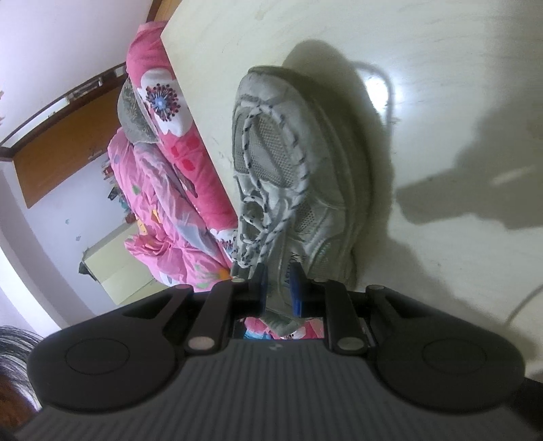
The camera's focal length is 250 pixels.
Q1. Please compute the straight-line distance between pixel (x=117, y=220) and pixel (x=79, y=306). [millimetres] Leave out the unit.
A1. 1482

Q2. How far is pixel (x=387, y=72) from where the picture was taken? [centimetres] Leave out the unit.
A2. 12.3

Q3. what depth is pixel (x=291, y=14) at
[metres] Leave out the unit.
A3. 0.142

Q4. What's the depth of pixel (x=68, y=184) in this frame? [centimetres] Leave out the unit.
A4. 232.0

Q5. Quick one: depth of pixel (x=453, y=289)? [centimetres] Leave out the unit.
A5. 17.0

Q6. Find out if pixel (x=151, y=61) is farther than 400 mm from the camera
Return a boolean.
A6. True

